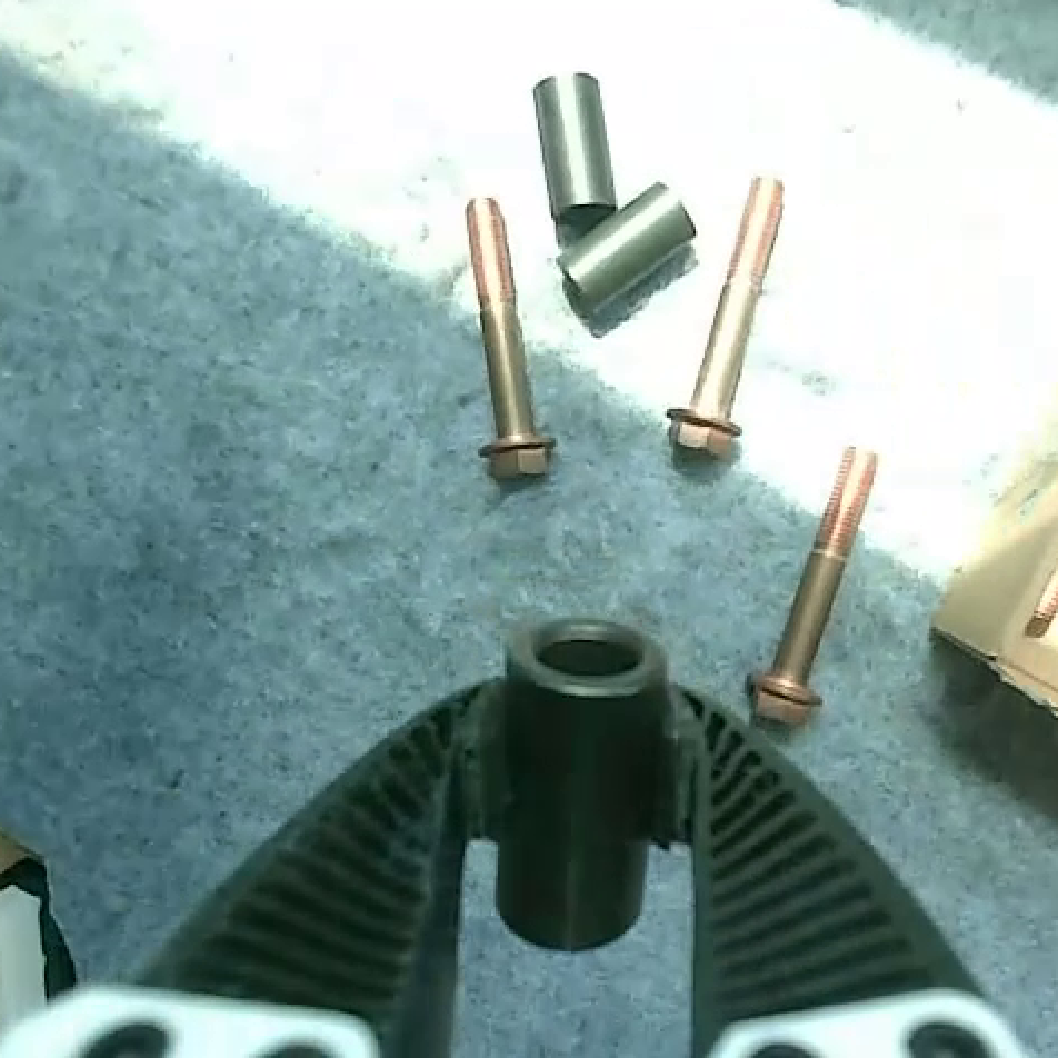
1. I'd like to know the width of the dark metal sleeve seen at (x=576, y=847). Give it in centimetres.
About 1.8 cm.
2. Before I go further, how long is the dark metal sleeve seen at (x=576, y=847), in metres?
About 0.039 m.
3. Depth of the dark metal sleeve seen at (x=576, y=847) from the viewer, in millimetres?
About 116 mm.
